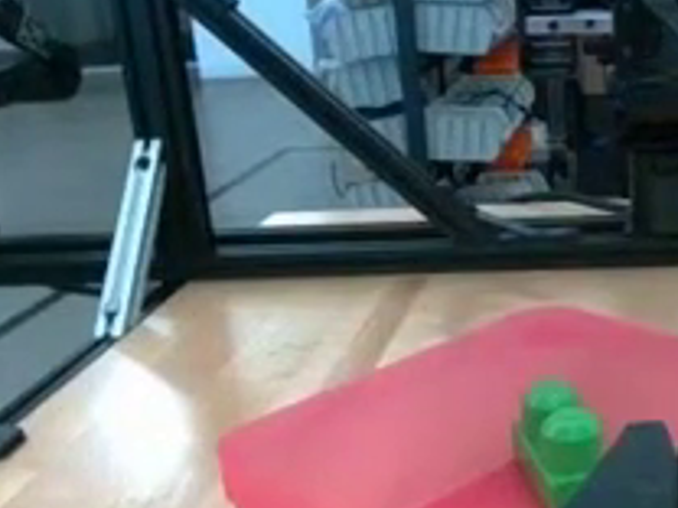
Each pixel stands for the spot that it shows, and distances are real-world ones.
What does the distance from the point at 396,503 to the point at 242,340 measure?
0.259 meters

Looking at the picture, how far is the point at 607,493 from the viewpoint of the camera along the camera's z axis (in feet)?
0.270

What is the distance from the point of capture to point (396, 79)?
332.7cm

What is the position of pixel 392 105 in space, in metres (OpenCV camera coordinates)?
(0.185, -0.477, 3.444)

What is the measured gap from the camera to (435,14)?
10.294ft

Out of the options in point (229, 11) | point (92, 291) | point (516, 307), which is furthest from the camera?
point (92, 291)

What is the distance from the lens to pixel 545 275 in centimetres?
74.2

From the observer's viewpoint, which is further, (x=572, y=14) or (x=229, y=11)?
(x=229, y=11)

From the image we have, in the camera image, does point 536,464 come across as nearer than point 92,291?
Yes

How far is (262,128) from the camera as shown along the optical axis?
3.031 m

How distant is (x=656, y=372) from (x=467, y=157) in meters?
3.153

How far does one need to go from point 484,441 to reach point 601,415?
57 millimetres

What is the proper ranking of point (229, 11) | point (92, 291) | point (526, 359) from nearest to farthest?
1. point (526, 359)
2. point (229, 11)
3. point (92, 291)

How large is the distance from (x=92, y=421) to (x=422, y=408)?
0.734 ft

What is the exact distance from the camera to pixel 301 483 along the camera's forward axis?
0.425m

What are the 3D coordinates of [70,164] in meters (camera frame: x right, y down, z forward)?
(-0.890, -0.304, 3.883)

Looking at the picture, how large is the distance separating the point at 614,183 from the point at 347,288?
0.225 meters

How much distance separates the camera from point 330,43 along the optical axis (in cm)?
335.7

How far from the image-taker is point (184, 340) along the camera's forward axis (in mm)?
710

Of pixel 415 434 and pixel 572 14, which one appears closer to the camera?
pixel 415 434

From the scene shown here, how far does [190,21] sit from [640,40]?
0.429 m

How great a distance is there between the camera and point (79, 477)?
0.543m

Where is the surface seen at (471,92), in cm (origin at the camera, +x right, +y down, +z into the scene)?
(44.8, -53.9, 352.3)
